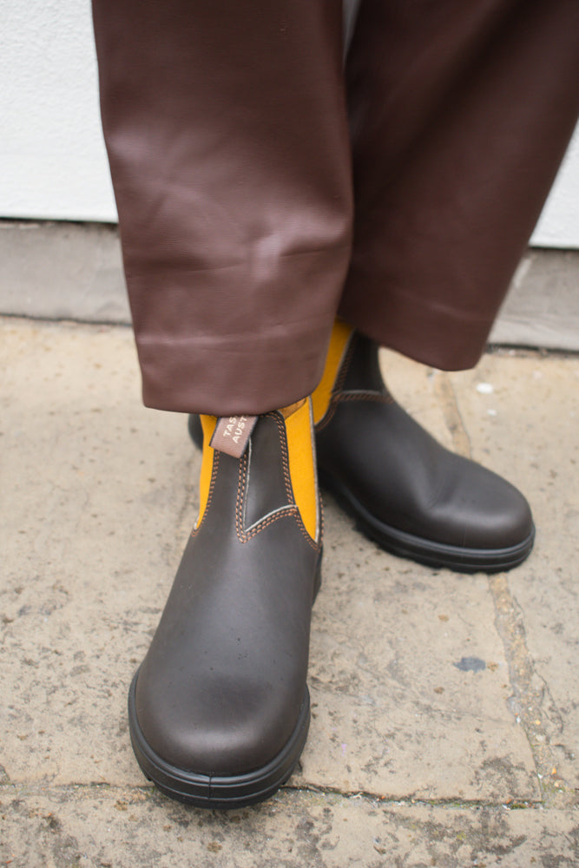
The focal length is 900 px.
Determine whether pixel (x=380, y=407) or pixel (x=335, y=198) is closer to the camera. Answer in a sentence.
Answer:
In the depth comparison of pixel (x=380, y=407) and pixel (x=335, y=198), the closer one is pixel (x=335, y=198).
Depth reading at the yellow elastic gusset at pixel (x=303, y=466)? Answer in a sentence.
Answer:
Looking through the camera, the yellow elastic gusset at pixel (x=303, y=466) is about 57.0 cm away.
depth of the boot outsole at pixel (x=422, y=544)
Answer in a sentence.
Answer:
The depth at the boot outsole at pixel (x=422, y=544) is 63.5 cm.
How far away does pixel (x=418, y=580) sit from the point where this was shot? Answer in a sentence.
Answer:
Pixel (x=418, y=580) has a depth from the camera of 62.8 cm.
